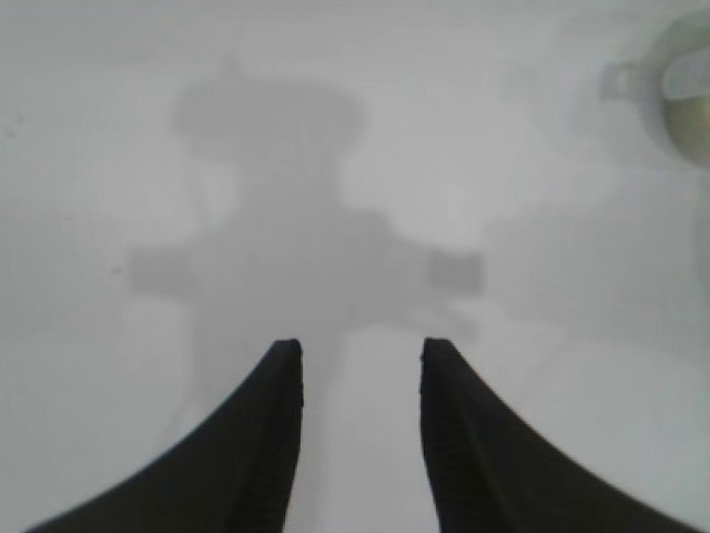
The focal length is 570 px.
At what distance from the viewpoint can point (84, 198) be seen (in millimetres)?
284

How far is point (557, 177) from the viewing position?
278 mm

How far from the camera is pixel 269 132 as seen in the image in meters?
0.278

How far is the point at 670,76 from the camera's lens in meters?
0.253

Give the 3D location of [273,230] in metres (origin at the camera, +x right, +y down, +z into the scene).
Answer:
(-0.044, -0.011, 0.284)

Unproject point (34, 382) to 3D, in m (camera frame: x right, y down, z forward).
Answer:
(-0.167, 0.067, 0.296)

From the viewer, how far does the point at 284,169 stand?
11.04 inches

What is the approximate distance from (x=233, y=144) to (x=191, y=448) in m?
0.218

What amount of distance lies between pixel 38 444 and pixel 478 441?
29.4cm

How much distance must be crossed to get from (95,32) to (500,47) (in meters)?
0.193

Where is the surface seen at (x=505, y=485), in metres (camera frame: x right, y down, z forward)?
(0.018, 0.029, 0.071)

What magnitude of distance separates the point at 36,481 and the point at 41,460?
0.012 metres

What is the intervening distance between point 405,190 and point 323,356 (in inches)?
3.68

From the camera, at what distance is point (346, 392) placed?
29.3cm

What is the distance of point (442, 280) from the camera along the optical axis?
0.285 meters

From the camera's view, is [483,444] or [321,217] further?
[321,217]

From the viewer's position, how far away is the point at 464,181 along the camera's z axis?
27.9cm

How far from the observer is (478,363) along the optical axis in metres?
0.290

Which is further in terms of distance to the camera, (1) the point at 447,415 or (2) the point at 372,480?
(2) the point at 372,480

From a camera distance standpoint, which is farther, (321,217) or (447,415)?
(321,217)

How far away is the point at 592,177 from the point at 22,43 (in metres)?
0.281
